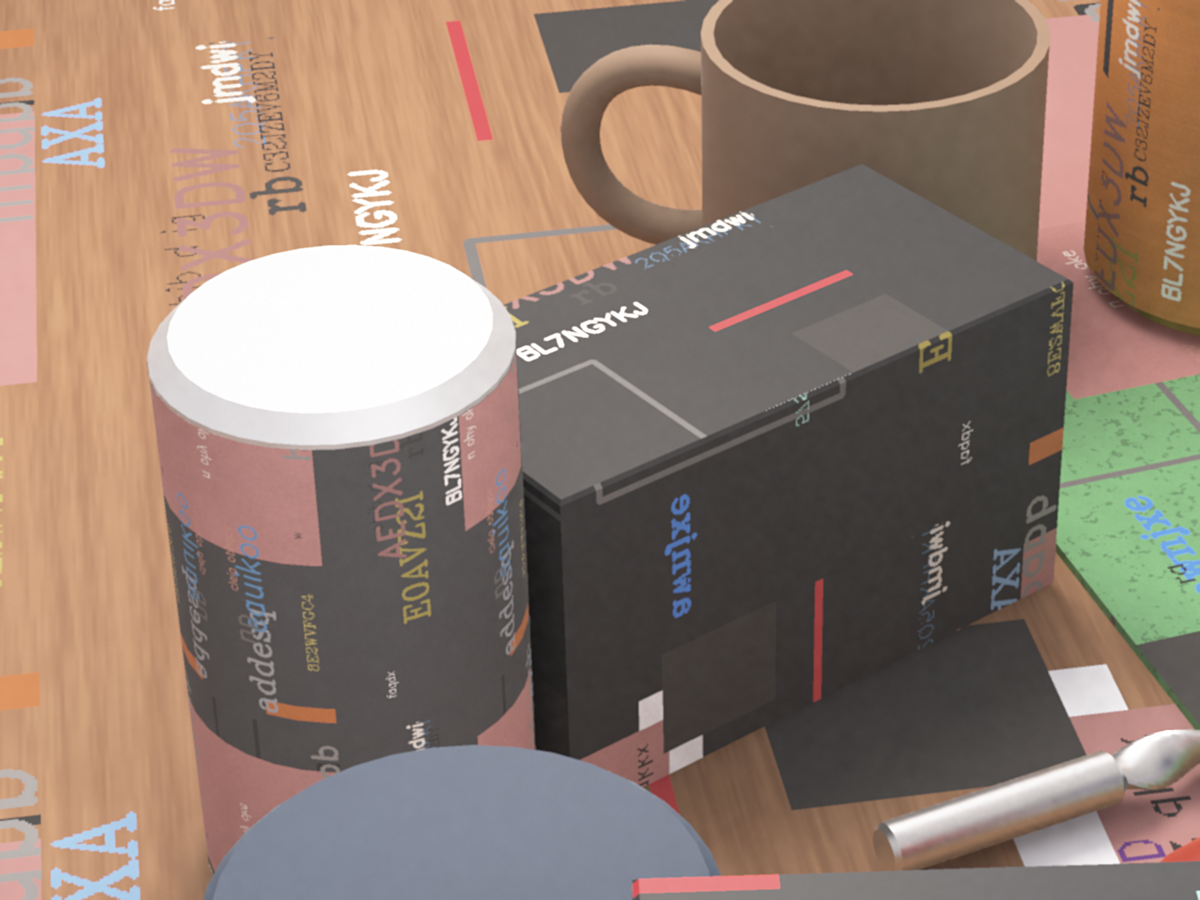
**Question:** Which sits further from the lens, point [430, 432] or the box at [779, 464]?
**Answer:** the box at [779, 464]

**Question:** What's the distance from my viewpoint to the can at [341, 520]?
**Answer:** about 54 cm

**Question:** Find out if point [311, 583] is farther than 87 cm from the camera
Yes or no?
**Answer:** no

